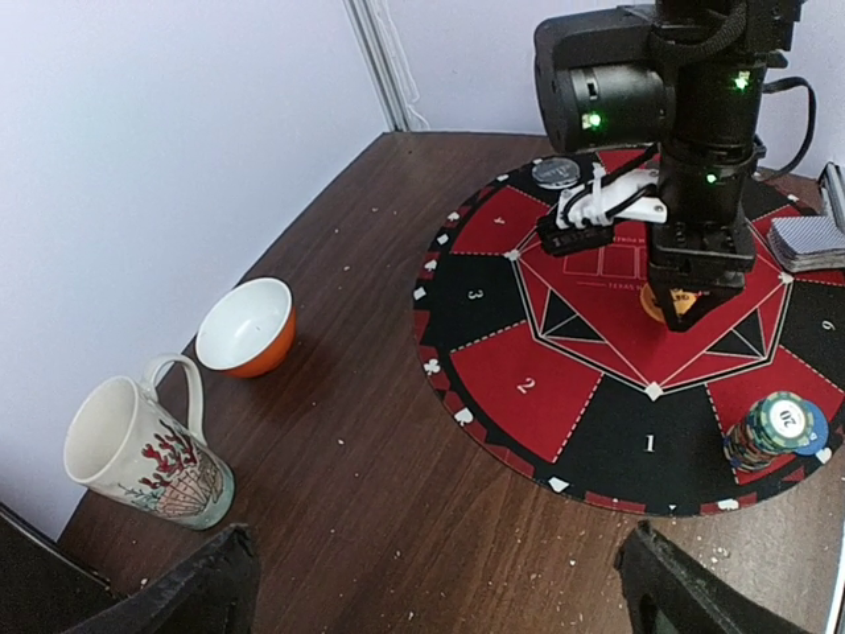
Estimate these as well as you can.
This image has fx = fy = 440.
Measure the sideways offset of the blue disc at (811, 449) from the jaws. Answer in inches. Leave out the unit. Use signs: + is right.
11.1
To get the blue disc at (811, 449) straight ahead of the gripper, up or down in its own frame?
down
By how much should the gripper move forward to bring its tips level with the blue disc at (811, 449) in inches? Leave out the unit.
5.0
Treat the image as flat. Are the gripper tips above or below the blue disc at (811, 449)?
below
